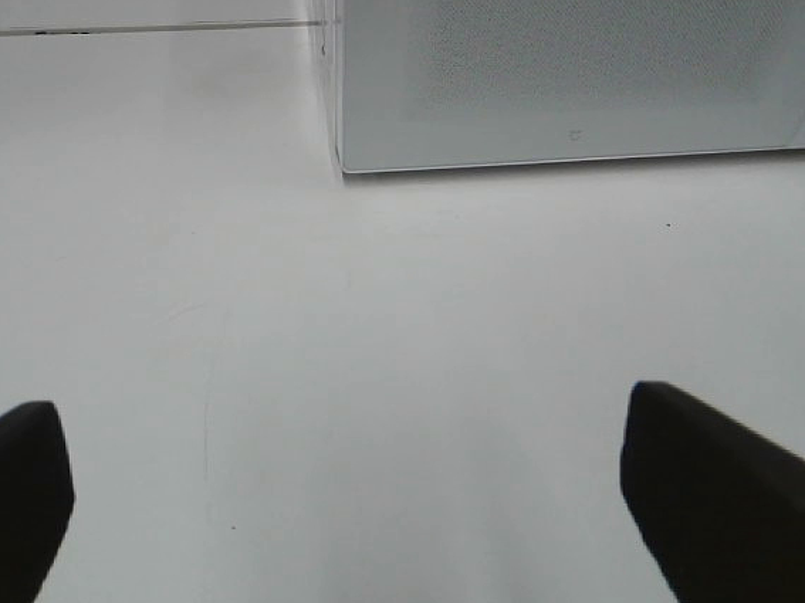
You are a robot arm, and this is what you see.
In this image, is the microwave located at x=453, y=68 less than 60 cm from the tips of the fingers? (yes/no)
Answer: Yes
